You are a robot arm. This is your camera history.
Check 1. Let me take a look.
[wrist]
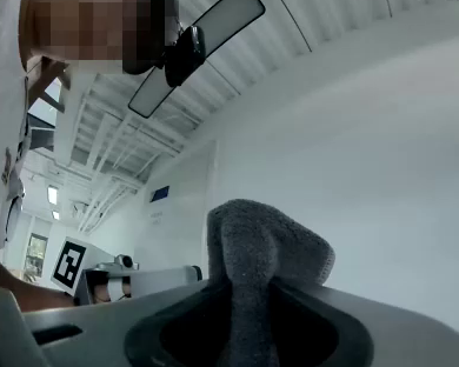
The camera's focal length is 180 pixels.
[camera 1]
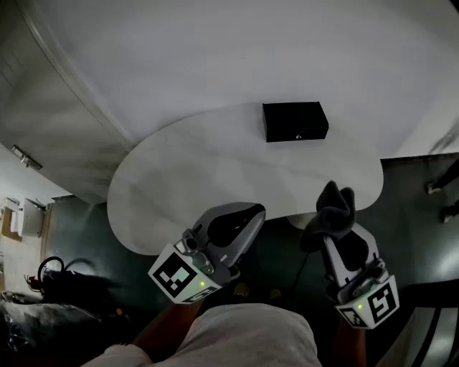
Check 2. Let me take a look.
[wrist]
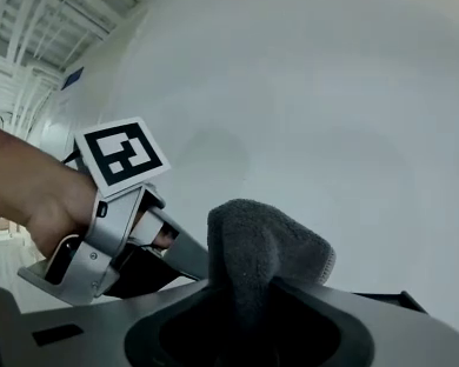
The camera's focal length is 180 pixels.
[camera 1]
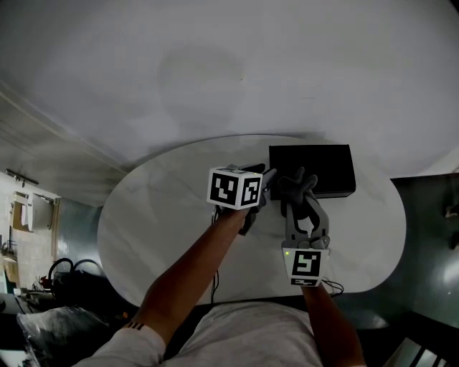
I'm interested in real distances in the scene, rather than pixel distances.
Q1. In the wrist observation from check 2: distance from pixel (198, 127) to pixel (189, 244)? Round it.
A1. About 37 centimetres.

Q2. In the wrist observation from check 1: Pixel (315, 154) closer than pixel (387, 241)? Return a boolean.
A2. False

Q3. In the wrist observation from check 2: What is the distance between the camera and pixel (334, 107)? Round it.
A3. I'd estimate 32 centimetres.

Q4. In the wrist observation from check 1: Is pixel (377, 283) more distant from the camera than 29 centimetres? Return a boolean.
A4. True

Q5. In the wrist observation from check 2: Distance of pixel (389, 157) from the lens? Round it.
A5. It's roughly 26 centimetres from the lens.

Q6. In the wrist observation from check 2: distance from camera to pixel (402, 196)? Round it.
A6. 24 centimetres or so.

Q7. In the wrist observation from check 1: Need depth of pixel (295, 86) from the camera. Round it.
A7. 104 centimetres.

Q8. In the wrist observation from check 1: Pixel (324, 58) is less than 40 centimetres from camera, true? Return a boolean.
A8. False

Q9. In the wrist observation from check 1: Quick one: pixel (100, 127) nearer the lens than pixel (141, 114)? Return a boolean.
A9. False

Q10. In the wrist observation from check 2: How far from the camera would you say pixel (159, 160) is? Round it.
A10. Roughly 15 centimetres from the viewpoint.

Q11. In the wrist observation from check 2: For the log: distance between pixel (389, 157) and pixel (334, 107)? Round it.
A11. 15 centimetres or so.

